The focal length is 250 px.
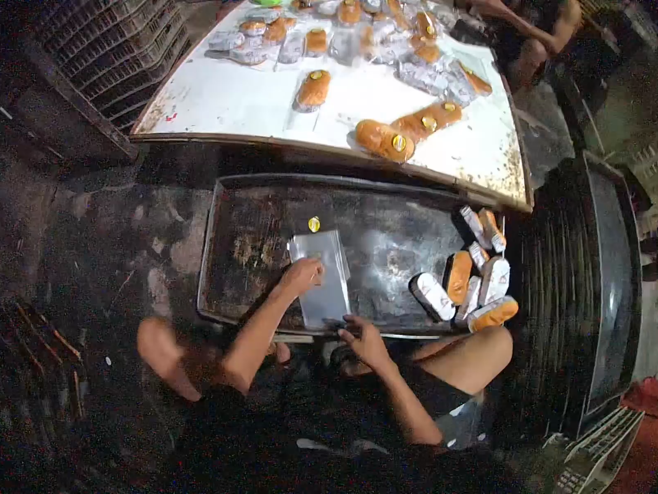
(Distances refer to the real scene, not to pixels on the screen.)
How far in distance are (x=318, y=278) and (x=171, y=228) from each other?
61.0 cm

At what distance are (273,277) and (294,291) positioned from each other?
0.11 m

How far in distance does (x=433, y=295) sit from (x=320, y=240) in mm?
320

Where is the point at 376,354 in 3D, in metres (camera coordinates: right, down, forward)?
(0.084, 0.192, 0.421)

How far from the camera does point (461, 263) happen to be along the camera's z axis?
616 mm

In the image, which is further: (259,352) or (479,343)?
(479,343)

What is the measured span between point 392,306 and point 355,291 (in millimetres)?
103

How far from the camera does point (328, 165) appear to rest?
2.280 feet

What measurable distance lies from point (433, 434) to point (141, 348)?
564mm

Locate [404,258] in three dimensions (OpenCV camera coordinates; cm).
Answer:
(19.8, 3.0, 64.6)

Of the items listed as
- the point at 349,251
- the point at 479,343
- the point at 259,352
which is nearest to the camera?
the point at 259,352

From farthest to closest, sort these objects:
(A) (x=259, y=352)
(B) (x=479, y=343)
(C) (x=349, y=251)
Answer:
(C) (x=349, y=251) > (B) (x=479, y=343) > (A) (x=259, y=352)

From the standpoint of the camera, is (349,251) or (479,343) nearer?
(479,343)

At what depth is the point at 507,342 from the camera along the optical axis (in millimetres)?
443

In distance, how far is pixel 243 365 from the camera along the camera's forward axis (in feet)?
1.22

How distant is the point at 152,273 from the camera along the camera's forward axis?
75.1 centimetres

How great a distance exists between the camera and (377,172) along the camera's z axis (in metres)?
0.69

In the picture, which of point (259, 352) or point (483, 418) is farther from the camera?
point (483, 418)

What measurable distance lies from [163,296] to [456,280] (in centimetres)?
93.0

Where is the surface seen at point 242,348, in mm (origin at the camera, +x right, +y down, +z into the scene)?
(-149, 170, 390)

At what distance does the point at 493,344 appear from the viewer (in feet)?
1.48

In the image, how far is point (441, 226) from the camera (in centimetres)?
66.6

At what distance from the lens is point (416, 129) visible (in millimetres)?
518
